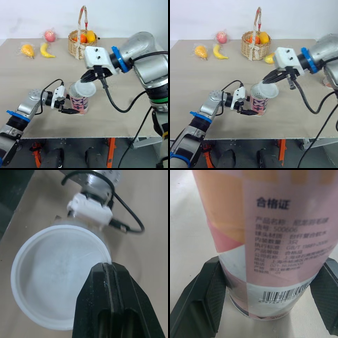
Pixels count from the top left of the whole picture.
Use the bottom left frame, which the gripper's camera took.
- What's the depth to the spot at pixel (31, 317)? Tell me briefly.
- Roughly 3.5 inches from the viewpoint.
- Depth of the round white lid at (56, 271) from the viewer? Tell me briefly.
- The round white lid at (56, 271) sits about 4.2 inches away.
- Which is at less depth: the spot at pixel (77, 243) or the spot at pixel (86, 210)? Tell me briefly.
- Should be the spot at pixel (77, 243).
